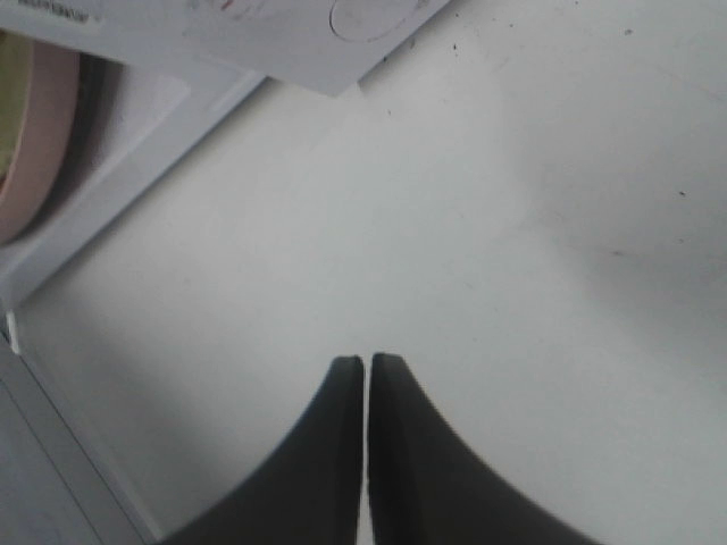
What's the distance between point column 331, row 253 and point column 245, row 444 in inches? No need to be exact. 5
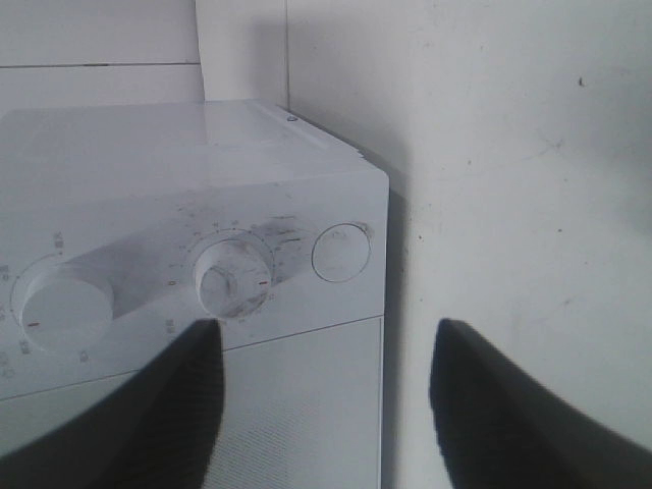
What's the distance between point column 538, row 343 and point column 110, row 320 in inches? No need to be exact. 7
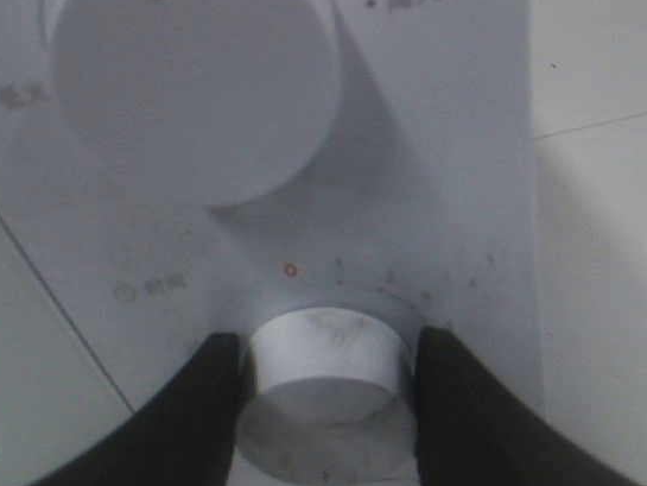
What's the distance between point column 200, row 327 and point column 365, row 27 in inches? No need to be exact. 3
